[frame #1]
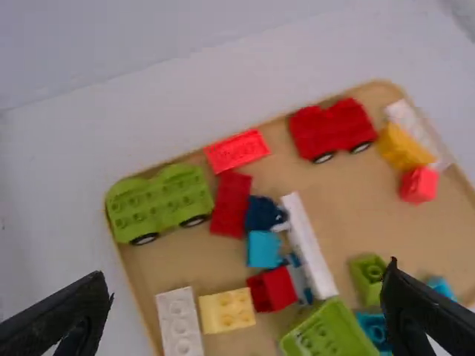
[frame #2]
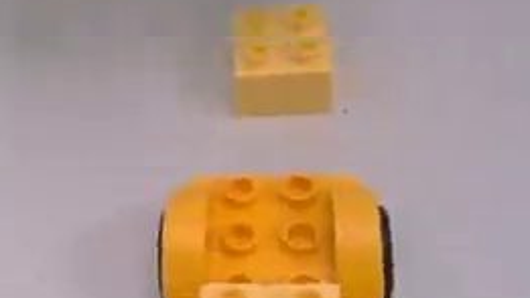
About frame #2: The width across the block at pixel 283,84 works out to 0.033m.
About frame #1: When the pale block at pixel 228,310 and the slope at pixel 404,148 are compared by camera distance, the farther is the slope.
